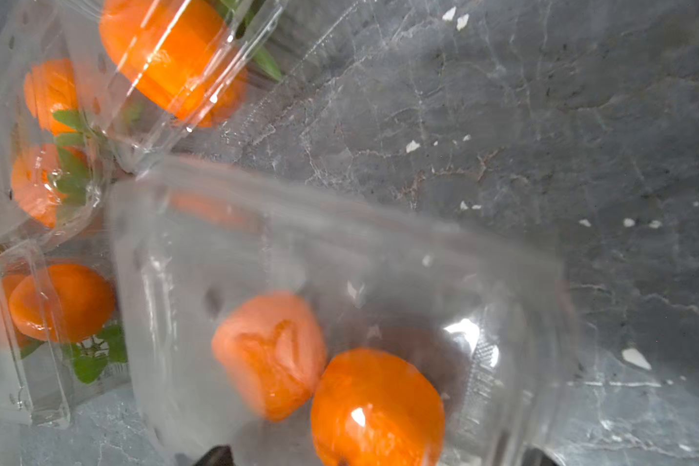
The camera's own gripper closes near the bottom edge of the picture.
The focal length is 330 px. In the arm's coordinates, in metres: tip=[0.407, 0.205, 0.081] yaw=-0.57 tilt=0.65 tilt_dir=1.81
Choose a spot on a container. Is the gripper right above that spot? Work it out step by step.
Container: at (42, 167)
Spot straight below the gripper: (426, 417)
Gap right in the picture ≈ -0.231 m
Gap up in the picture ≈ 0.108 m
Picture right, in the arm's axes = (cos(yaw), sin(yaw)) = (cos(-0.57), sin(-0.57)) = (0.842, -0.540)
Picture up, in the arm's axes = (-sin(yaw), cos(yaw)) = (0.540, 0.842)
Move = gap right * picture right + gap up * picture up = -0.231 * (0.842, -0.540) + 0.108 * (0.540, 0.842) = (-0.136, 0.216) m
Target = tip + move = (0.407, 0.205) + (-0.136, 0.216) = (0.271, 0.421) m
Distance to move = sqrt((-0.136)^2 + 0.216^2) = 0.255 m
Lined up (within 0.02 m)? 0.255 >= 0.02, so no
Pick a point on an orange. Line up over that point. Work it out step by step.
Orange: at (84, 307)
Spot straight below the gripper: (426, 417)
Gap right in the picture ≈ -0.275 m
Gap up in the picture ≈ 0.023 m
Picture right, in the arm's axes = (cos(yaw), sin(yaw)) = (cos(-0.57), sin(-0.57)) = (0.842, -0.540)
Picture up, in the arm's axes = (-sin(yaw), cos(yaw)) = (0.540, 0.842)
Move = gap right * picture right + gap up * picture up = -0.275 * (0.842, -0.540) + 0.023 * (0.540, 0.842) = (-0.219, 0.168) m
Target = tip + move = (0.407, 0.205) + (-0.219, 0.168) = (0.188, 0.373) m
Distance to move = sqrt((-0.219)^2 + 0.168^2) = 0.276 m
Lined up before moving (within 0.02 m)? 0.276 >= 0.02, so no
